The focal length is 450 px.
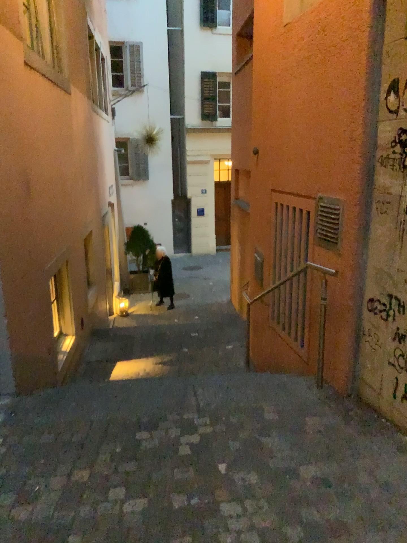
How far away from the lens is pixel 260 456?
93.3 inches

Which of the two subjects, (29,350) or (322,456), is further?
(29,350)

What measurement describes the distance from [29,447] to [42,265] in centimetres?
174

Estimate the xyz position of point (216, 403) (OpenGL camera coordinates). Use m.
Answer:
(0.09, -0.91, -3.01)

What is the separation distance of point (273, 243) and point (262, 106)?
1.37 metres

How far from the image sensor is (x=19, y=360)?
3.20 meters

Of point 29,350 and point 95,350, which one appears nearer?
point 29,350

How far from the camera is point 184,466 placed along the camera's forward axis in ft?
7.54

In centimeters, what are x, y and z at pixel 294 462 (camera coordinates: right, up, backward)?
(47, -100, -231)

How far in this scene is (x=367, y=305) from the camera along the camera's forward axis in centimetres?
290

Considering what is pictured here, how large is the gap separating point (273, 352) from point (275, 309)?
0.44 metres

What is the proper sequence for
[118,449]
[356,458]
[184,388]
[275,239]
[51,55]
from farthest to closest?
[51,55]
[275,239]
[184,388]
[118,449]
[356,458]

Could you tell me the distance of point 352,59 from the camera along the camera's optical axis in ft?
8.82

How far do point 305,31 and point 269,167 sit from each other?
1.27m

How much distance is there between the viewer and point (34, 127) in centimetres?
395

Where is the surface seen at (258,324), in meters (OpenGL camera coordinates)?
(0.57, -0.60, -4.56)

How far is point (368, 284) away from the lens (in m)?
2.88

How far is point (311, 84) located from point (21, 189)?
2.26 metres

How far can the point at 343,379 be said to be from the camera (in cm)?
309

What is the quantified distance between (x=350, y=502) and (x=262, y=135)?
3.44 meters

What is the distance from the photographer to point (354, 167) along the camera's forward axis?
2781 millimetres

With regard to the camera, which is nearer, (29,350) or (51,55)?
(29,350)

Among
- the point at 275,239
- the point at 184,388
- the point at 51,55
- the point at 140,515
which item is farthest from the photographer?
the point at 51,55
